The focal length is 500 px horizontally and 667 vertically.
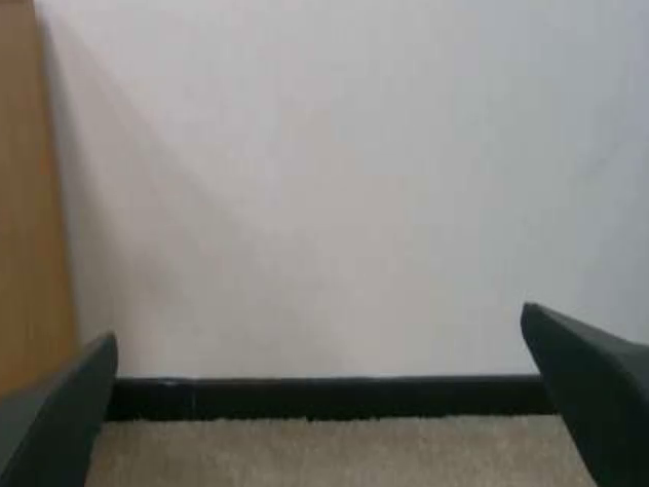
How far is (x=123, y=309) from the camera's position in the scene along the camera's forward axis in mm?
676

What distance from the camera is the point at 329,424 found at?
0.746 m

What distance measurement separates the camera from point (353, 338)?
2.396 feet

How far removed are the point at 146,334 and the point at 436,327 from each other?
0.421 metres

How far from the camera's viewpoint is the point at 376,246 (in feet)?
2.278

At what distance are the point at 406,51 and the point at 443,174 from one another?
0.130 metres

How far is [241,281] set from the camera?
68.5cm

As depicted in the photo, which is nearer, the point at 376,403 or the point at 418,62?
the point at 418,62

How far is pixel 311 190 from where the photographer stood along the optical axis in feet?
2.172

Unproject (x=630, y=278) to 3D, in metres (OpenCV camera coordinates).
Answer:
(0.440, 0.040, 0.756)

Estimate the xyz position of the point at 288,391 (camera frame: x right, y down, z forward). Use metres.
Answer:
(-0.056, 0.166, 0.734)

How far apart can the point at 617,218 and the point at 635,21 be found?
19.4 centimetres

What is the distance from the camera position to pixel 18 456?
8.0 centimetres

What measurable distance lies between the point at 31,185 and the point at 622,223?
0.765 metres

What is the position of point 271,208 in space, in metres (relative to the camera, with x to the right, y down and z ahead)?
(-0.072, -0.035, 0.661)

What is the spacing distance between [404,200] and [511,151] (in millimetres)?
147

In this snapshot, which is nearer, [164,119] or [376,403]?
[164,119]

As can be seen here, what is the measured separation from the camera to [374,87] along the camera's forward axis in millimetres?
637

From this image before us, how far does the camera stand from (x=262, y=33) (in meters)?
0.603

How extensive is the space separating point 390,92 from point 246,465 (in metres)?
0.416

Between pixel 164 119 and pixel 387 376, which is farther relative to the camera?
pixel 387 376
